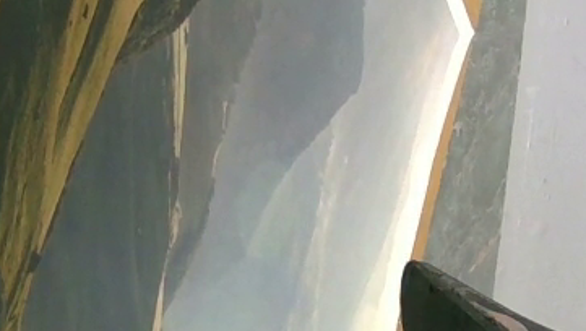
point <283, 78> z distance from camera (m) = 0.238
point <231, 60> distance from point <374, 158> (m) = 0.118
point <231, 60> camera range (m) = 0.210
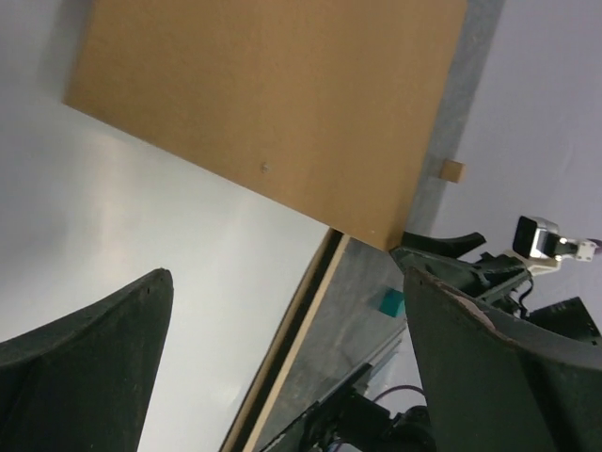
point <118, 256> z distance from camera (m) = 0.169
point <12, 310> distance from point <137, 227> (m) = 0.055
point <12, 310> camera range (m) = 0.137
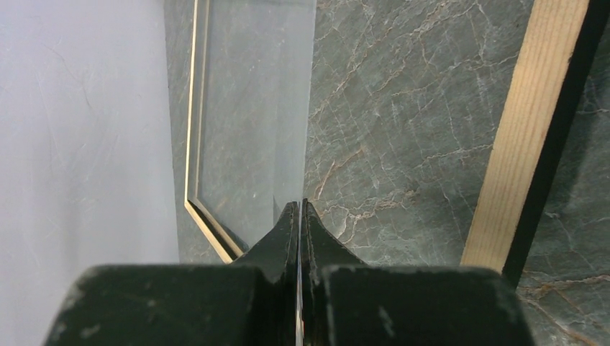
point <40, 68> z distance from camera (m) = 0.604
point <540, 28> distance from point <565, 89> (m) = 0.022
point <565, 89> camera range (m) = 0.100
